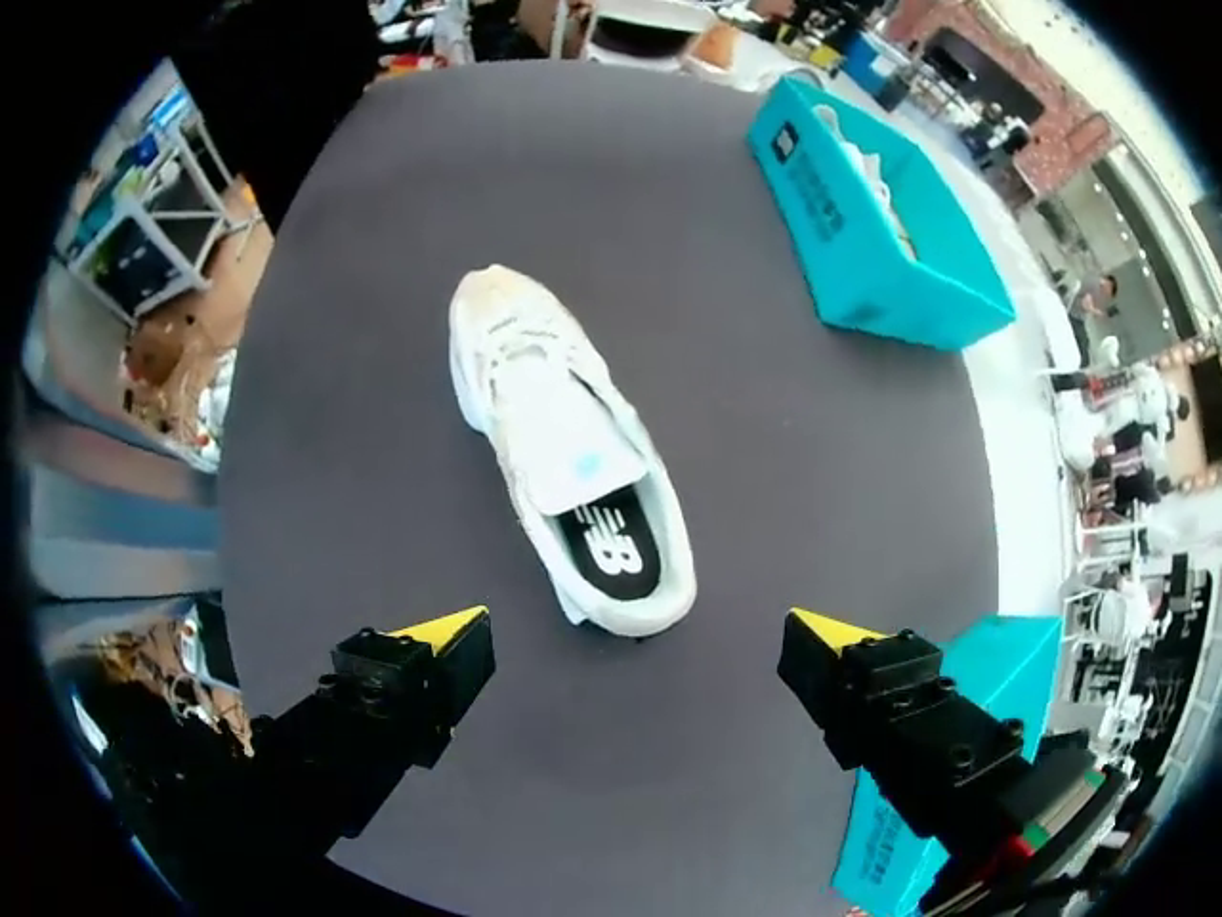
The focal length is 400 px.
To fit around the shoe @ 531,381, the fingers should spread 85 millimetres.
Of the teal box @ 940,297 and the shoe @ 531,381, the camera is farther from the teal box.
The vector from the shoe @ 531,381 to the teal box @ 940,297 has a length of 422 millimetres.
